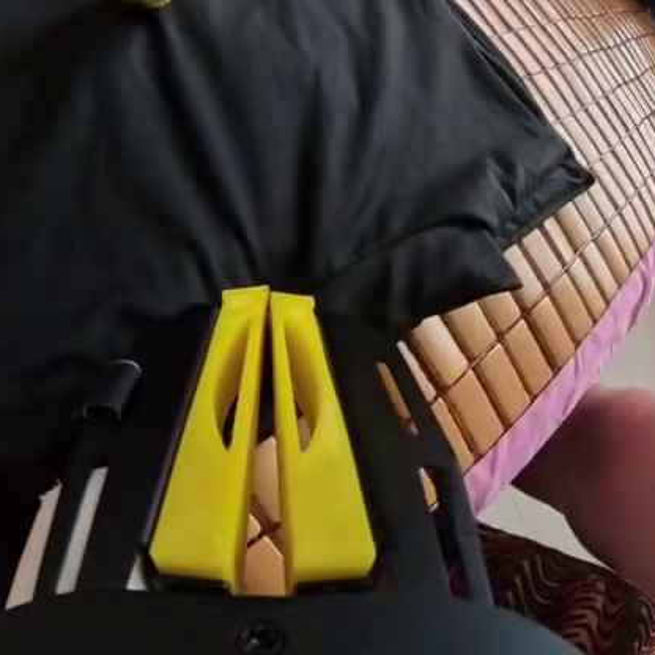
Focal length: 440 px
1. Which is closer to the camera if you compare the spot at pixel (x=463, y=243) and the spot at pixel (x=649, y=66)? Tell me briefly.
That's the spot at pixel (x=463, y=243).
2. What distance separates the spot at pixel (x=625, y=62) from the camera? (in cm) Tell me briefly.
Maybe 40.4 centimetres.
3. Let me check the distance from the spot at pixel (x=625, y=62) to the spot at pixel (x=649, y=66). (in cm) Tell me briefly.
8.1 centimetres or so.
